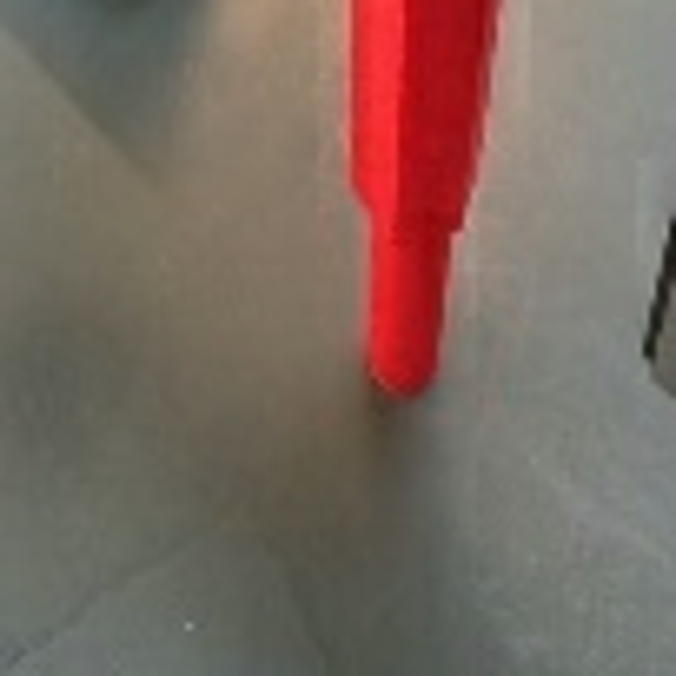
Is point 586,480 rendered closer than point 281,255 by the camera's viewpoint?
Yes

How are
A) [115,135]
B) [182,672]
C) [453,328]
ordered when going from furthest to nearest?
[115,135], [453,328], [182,672]

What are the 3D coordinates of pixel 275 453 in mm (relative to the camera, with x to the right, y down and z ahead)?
(-12, 17, 207)

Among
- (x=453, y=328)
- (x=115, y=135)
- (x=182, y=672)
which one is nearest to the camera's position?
(x=182, y=672)

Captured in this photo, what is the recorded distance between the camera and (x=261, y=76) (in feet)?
0.803

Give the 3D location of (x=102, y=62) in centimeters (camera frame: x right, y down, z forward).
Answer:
(-5.5, -4.9, 24.7)

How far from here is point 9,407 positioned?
0.212 m

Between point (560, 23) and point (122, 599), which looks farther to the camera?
point (560, 23)

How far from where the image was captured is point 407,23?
0.453 feet

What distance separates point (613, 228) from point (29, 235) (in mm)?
127

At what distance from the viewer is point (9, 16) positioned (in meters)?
0.253

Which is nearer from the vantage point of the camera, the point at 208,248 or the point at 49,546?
the point at 49,546

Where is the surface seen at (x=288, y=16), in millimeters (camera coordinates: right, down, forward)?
(-12, -59, 252)

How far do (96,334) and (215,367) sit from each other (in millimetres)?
26

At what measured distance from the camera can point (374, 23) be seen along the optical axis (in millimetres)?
144

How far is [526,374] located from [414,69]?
81mm

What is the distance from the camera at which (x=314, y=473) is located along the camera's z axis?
0.205 m

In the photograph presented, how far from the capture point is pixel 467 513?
20.1 cm

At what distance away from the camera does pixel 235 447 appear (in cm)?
20.7

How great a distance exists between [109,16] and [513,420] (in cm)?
12.3

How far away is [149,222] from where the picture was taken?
229 millimetres

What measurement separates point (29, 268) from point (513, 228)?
0.343 feet
